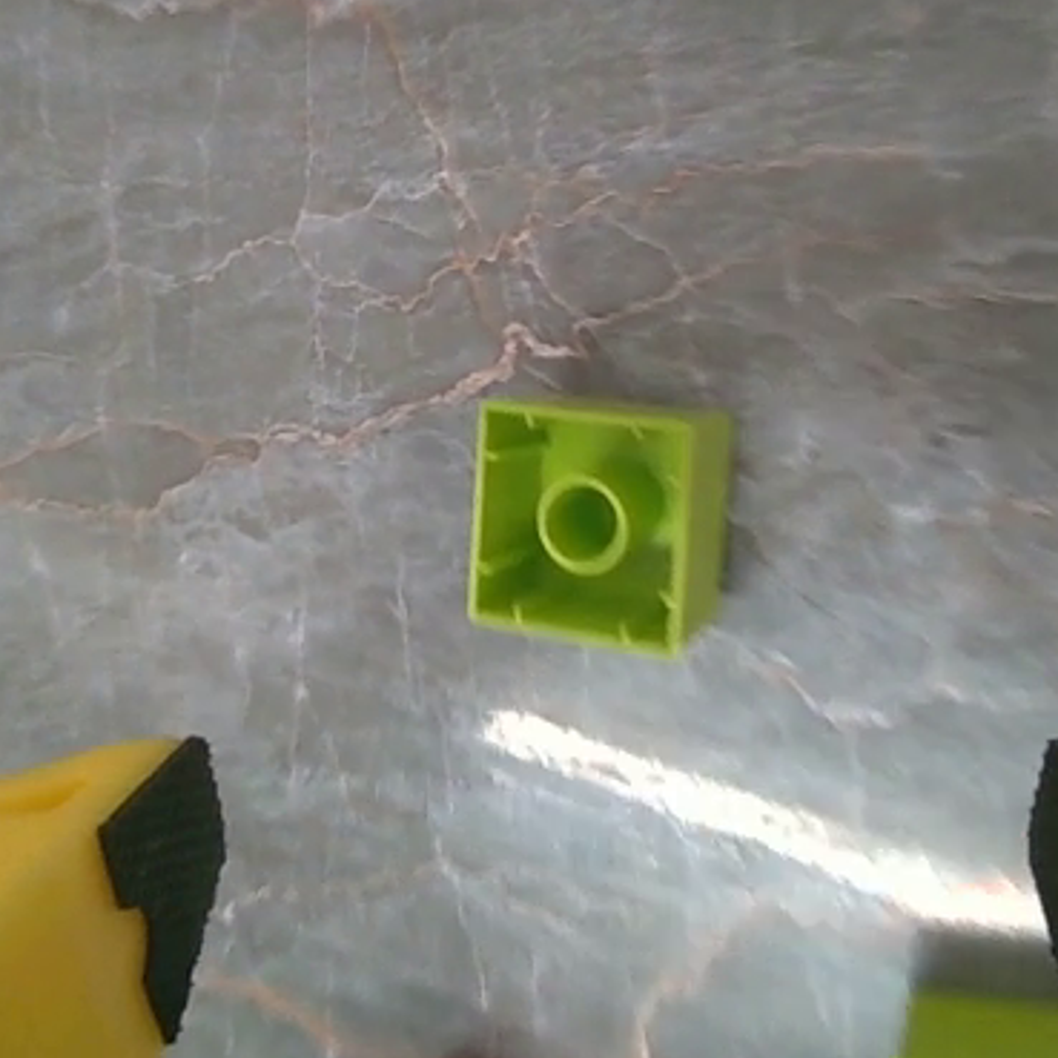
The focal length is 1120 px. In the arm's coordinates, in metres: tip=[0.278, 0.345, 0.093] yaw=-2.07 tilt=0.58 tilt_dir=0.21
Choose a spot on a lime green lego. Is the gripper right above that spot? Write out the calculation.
Lime green lego: at (597, 500)
Where the gripper would land: (827, 595)
Gap right in the picture ≈ -0.030 m
Gap up in the picture ≈ 0.015 m
Picture right, in the arm's axes = (cos(yaw), sin(yaw)) = (cos(-2.07), sin(-2.07)) = (-0.479, -0.878)
Picture up, in the arm's axes = (-sin(yaw), cos(yaw)) = (0.878, -0.479)
Move = gap right * picture right + gap up * picture up = -0.030 * (-0.479, -0.878) + 0.015 * (0.878, -0.479) = (0.028, 0.019) m
Goal = tip + move = (0.278, 0.345) + (0.028, 0.019) = (0.306, 0.364) m
Distance to move = sqrt(0.028^2 + 0.019^2) = 0.034 m
Lined up (within 0.02 m)? 0.034 >= 0.02, so no
